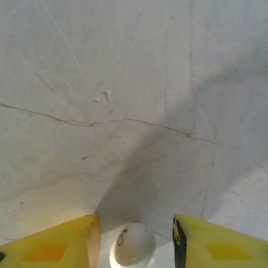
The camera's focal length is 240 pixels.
Camera distance of the white earbud seen at <133, 251>?
(A) 28.7 centimetres (B) 8.7 centimetres (C) 15.8 centimetres
(B) 8.7 centimetres
How far apart are point <34, 243> and point <80, 128> in real space, point to point?
(A) 3.6 centimetres (B) 10.4 centimetres (C) 6.1 centimetres
(A) 3.6 centimetres
How far off is point <6, 228> from whoever took this picture?
(A) 8.1 centimetres (B) 12.2 centimetres
(A) 8.1 centimetres
I need the actual distance from point <40, 56> to the white earbud seen at <133, 251>, not the on-screen one.
(A) 1.8 centimetres (B) 3.6 centimetres (C) 7.3 centimetres
(C) 7.3 centimetres
Need depth of point <34, 243> from the camera.
(A) 6.9 centimetres (B) 12.4 centimetres
(A) 6.9 centimetres
Tell me the distance from the camera to point <80, 128>.
(A) 4.1 centimetres (B) 13.5 centimetres (C) 7.5 centimetres
(C) 7.5 centimetres
What depth would a depth sensor at the camera report for point <231, 37>?
(A) 7.8 centimetres (B) 18.2 centimetres (C) 11.9 centimetres
(A) 7.8 centimetres
